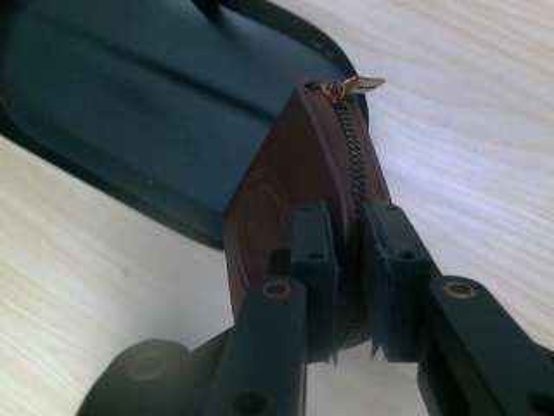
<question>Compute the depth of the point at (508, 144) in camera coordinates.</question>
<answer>23.0 cm</answer>
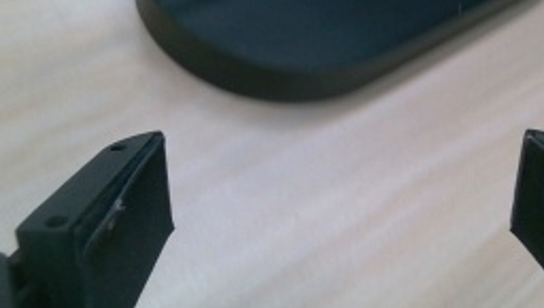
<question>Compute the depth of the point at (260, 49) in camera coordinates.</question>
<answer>22.9 cm</answer>
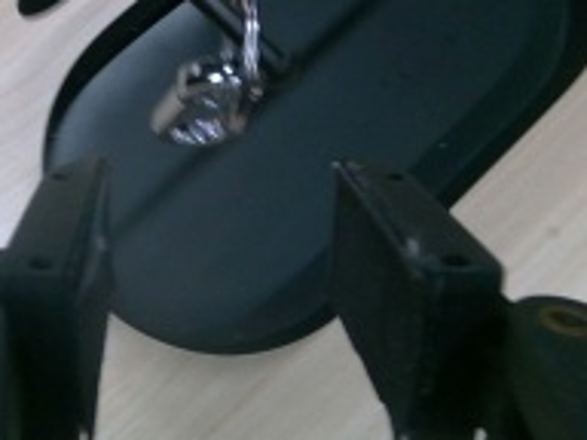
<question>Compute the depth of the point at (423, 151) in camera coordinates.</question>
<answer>32.7 cm</answer>
